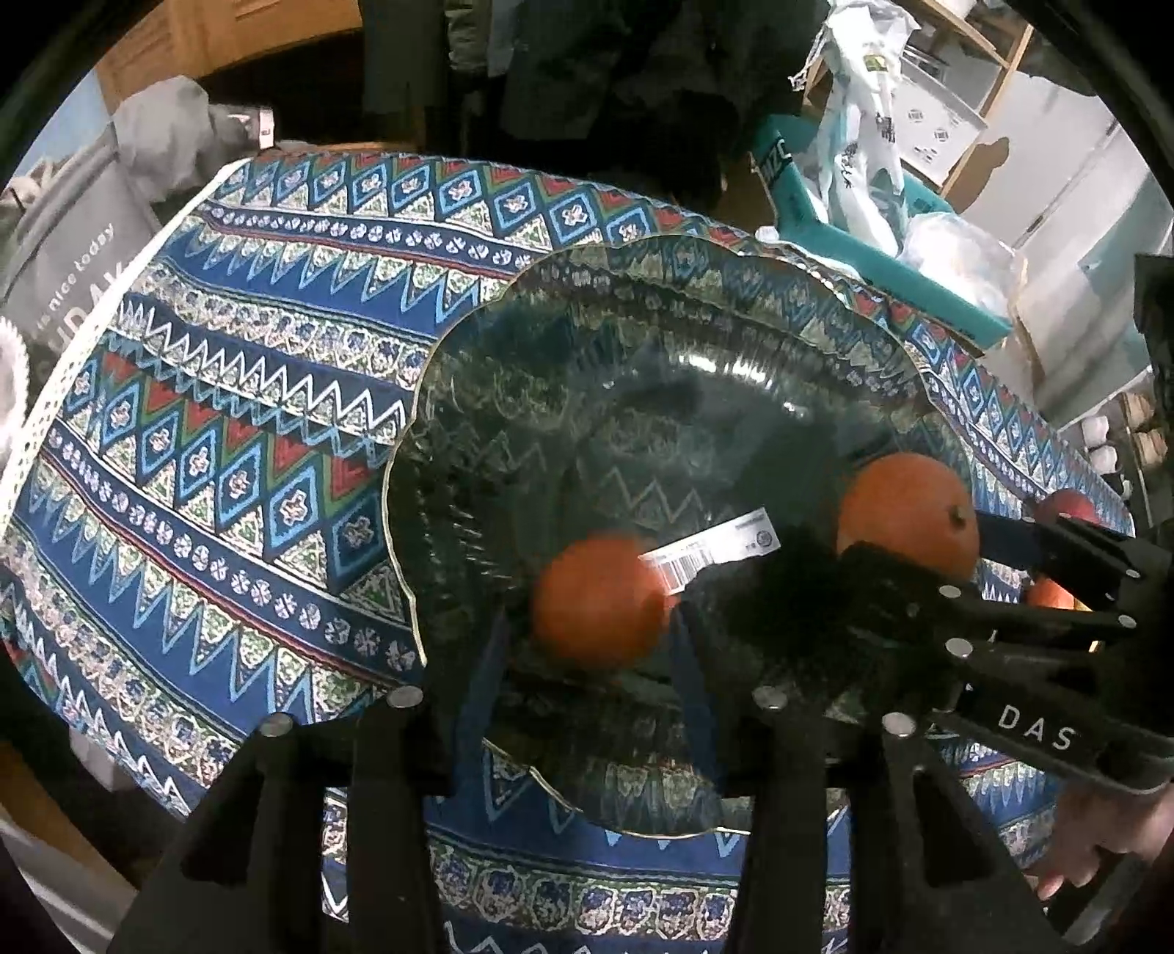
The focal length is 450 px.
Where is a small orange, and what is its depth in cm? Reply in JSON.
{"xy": [601, 604], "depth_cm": 11.0}
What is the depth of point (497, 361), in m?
0.178
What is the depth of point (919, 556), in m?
0.113
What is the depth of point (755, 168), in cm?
38.0
